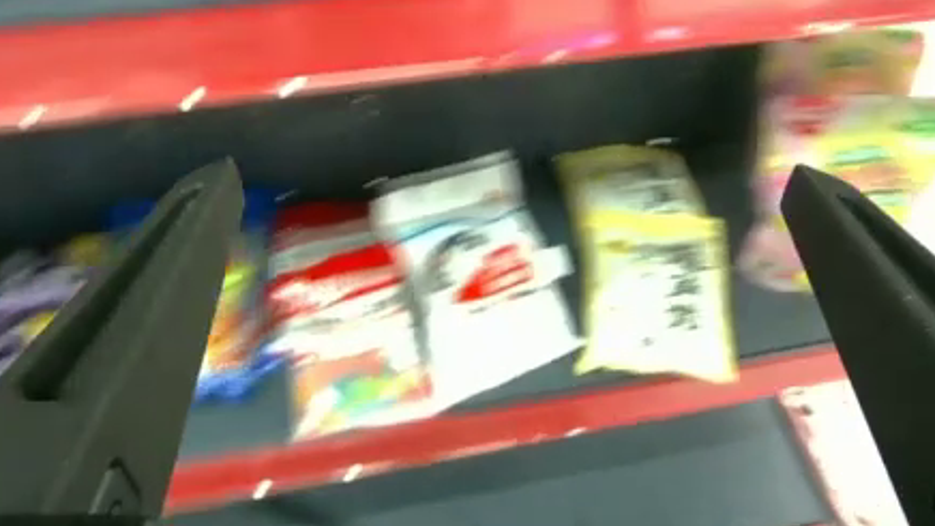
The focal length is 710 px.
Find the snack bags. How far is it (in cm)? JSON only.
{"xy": [637, 282], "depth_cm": 68.2}
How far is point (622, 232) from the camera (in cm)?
72.6
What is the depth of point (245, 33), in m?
0.309
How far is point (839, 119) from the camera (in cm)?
61.5
